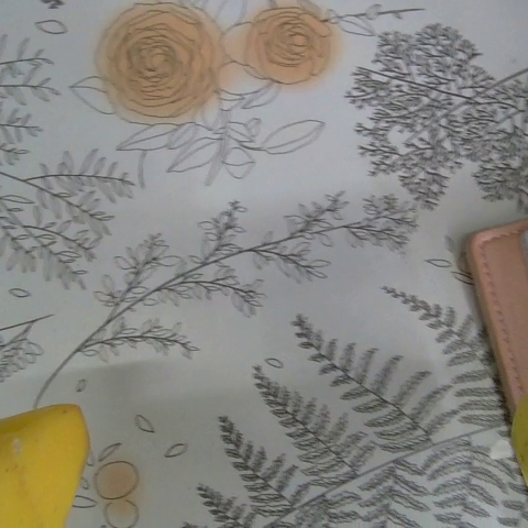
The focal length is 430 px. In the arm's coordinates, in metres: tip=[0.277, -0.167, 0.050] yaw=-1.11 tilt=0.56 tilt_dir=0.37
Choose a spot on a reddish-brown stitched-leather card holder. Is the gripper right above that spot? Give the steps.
Reddish-brown stitched-leather card holder: at (513, 316)
Where the gripper would land: (291, 391)
Offset right in the picture ≈ 0.067 m
Offset up in the picture ≈ 0.021 m
Picture right, in the arm's axes = (cos(yaw), sin(yaw)) = (cos(-1.11), sin(-1.11)) = (0.445, -0.896)
Picture up, in the arm's axes = (-sin(yaw), cos(yaw)) = (0.896, 0.445)
Move = offset right × picture right + offset up × picture up = 0.067 × (0.445, -0.896) + 0.021 × (0.896, 0.445) = (0.049, -0.051) m
Target = tip + move = (0.277, -0.167) + (0.049, -0.051) = (0.326, -0.218) m
Length of the move = √(0.049² + (-0.051)²) = 0.071 m
Lined up (within 0.02 m)? 0.071 ≥ 0.02, so no
